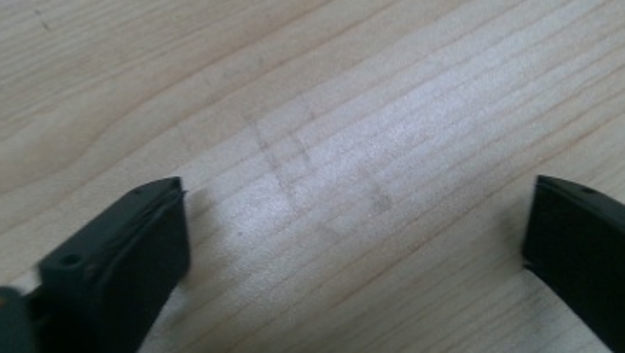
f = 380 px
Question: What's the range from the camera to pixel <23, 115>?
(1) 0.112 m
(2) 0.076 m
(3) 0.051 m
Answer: (1) 0.112 m

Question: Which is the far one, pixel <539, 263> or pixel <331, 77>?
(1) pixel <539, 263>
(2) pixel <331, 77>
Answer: (2) pixel <331, 77>

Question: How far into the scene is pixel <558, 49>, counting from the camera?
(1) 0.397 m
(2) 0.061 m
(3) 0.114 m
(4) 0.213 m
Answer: (3) 0.114 m

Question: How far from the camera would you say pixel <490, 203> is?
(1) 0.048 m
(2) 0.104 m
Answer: (2) 0.104 m

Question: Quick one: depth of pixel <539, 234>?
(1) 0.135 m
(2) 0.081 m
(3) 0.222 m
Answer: (2) 0.081 m

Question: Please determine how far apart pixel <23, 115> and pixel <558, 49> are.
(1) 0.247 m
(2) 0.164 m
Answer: (2) 0.164 m

